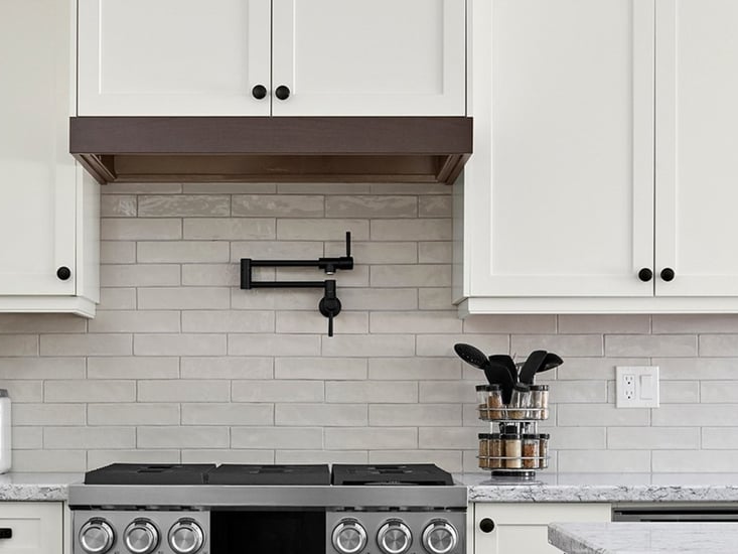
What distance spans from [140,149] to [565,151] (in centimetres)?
113

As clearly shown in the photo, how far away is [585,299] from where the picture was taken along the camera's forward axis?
10.6 ft

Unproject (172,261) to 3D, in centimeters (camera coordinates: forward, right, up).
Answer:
(355, -59, 5)

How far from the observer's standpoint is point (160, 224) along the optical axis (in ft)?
11.6

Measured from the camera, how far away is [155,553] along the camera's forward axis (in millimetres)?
2896

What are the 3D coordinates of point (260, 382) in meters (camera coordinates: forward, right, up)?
(3.54, -0.32, -0.31)

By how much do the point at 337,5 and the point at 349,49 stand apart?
12 cm

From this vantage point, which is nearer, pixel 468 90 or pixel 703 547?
pixel 703 547

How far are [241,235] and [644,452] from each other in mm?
1355

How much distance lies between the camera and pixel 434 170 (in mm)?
3519

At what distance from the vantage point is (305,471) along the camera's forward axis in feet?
10.3

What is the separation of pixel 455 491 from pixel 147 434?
1.04 metres

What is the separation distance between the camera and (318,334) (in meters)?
3.56

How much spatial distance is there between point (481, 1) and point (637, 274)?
2.75 feet

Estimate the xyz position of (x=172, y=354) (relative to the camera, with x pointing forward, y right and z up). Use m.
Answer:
(3.53, -0.58, -0.23)

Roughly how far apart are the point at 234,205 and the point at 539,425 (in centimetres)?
111

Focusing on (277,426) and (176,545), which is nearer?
(176,545)

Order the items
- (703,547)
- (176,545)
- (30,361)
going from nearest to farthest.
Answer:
(703,547)
(176,545)
(30,361)

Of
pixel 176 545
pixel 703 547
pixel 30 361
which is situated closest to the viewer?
pixel 703 547

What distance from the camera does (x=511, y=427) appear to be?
130 inches

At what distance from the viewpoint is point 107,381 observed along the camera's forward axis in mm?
3518

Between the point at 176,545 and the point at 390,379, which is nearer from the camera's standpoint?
the point at 176,545

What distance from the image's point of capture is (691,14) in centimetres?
327
